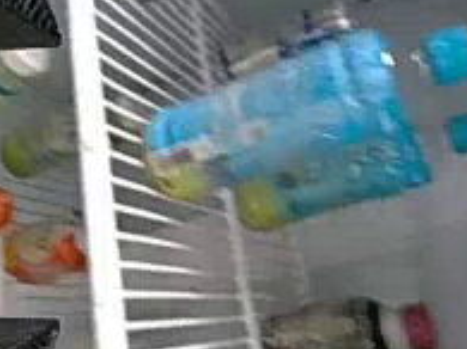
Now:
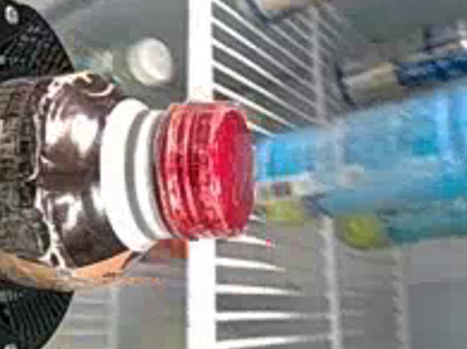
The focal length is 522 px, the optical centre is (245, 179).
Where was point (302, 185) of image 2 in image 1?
[203, 149]
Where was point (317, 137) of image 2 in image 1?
[212, 101]
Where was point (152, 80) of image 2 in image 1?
[29, 70]
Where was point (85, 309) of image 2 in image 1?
out of view
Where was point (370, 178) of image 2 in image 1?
[272, 130]
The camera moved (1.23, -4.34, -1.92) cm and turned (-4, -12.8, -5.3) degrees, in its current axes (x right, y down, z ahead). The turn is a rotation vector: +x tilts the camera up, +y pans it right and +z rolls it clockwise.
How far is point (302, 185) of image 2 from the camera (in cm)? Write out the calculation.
Match in image 1: (203, 149)
Lens distortion: small
Corrected for the turn = (203, 149) rotated by (4, 12.8, 5.3) degrees = (325, 113)
Parallax in y = 113 - 185 = -72 px
Pixels from centre = 113 - 179 = -66 px
Depth = (focal length * move down - pixels from centre * move ahead) / parallax = (522 * (-4.34) - (-66) * (-1.92)) / (-72) = (-2265.48 - 126.72) / (-72) = -2392.2 / (-72) = 33.2 cm
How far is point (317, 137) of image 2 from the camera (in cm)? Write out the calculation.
Match in image 1: (212, 101)
Lens distortion: small
Corrected for the turn = (212, 101) rotated by (4, 12.8, 5.3) degrees = (339, 65)
Parallax in y = 65 - 137 = -72 px
Pixels from centre = 65 - 179 = -114 px
Depth = (focal length * move down - pixels from centre * move ahead) / parallax = (522 * (-4.34) - (-114) * (-1.92)) / (-72) = (-2265.48 - 218.88) / (-72) = -2484.36 / (-72) = 34.5 cm
